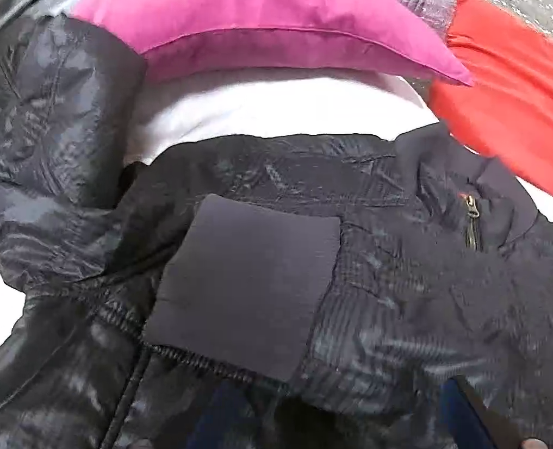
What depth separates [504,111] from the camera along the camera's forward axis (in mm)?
431

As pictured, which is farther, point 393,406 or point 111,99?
point 111,99

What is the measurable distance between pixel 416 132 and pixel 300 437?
0.286 m

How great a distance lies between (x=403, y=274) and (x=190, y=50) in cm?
21.6

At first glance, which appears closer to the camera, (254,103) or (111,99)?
(111,99)

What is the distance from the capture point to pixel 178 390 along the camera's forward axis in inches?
5.19

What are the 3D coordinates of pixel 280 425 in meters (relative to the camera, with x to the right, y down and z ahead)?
(-0.001, 0.086, 0.126)

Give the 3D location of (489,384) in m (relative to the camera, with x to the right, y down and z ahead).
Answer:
(0.118, 0.086, 0.142)

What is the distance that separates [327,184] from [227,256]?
105 millimetres

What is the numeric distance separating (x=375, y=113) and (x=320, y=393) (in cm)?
28.2

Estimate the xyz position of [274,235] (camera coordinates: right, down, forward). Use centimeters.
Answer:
(-0.1, 0.7, 19.9)

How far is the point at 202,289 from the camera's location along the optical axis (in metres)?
0.166

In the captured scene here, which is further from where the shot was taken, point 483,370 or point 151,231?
point 151,231

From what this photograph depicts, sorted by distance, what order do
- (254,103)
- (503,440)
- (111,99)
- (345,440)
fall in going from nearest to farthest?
1. (503,440)
2. (345,440)
3. (111,99)
4. (254,103)

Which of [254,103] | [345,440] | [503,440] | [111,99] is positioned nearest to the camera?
[503,440]

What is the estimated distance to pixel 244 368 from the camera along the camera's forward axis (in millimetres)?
140

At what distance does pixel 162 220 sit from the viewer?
0.649 feet

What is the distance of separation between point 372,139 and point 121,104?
8.24 inches

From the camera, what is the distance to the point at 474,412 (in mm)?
68

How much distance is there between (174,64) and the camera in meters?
0.229

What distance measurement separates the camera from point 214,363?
142 millimetres

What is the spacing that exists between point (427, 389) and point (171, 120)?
0.297 meters

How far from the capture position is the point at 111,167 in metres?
0.192
